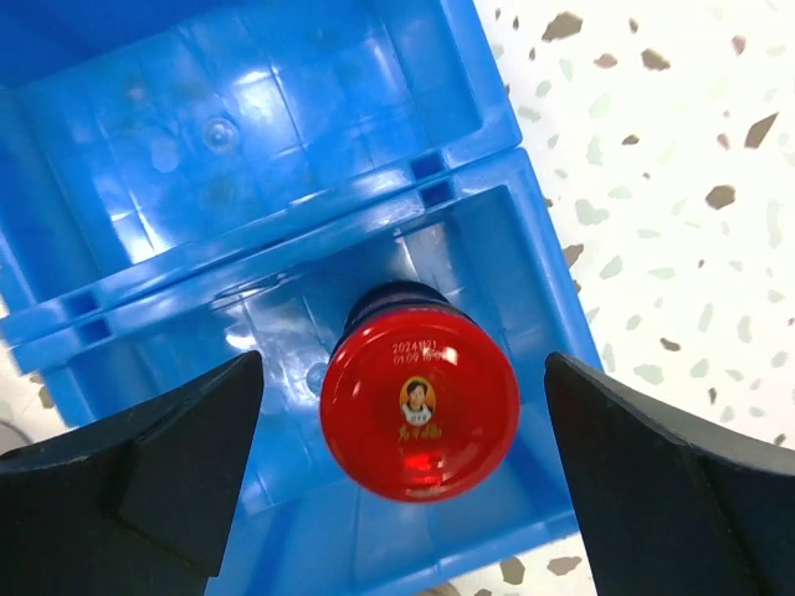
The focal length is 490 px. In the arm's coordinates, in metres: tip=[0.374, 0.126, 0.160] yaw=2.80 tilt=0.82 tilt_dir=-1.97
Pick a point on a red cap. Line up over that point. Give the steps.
Red cap: at (421, 374)
Spot straight below the gripper: (401, 361)
Offset right in the picture ≈ 0.006 m
Offset up in the picture ≈ -0.004 m
Picture right, in the arm's axes = (cos(yaw), sin(yaw)) = (cos(2.80), sin(2.80)) = (-0.942, 0.335)
Picture up, in the arm's axes = (-sin(yaw), cos(yaw)) = (-0.335, -0.942)
Move = offset right * picture right + offset up * picture up = 0.006 * (-0.942, 0.335) + (-0.004) * (-0.335, -0.942) = (-0.004, 0.006) m
New position = tip + move = (0.374, 0.126) + (-0.004, 0.006) = (0.370, 0.132) m
Length of the move = sqrt((-0.004)^2 + 0.006^2) = 0.007 m
Lined up before moving (within 0.02 m)? 0.007 < 0.02, so yes
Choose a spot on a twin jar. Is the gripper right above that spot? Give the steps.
Twin jar: at (421, 402)
Spot straight below the gripper: (401, 361)
Offset right in the picture ≈ 0.006 m
Offset up in the picture ≈ -0.014 m
Picture right, in the arm's axes = (cos(yaw), sin(yaw)) = (cos(2.80), sin(2.80)) = (-0.942, 0.335)
Picture up, in the arm's axes = (-sin(yaw), cos(yaw)) = (-0.335, -0.942)
Move = offset right * picture right + offset up * picture up = 0.006 * (-0.942, 0.335) + (-0.014) * (-0.335, -0.942) = (-0.001, 0.015) m
New position = tip + move = (0.374, 0.126) + (-0.001, 0.015) = (0.373, 0.141) m
Length of the move = sqrt((-0.001)^2 + 0.015^2) = 0.015 m
Lined up (within 0.02 m)? 0.015 < 0.02, so yes
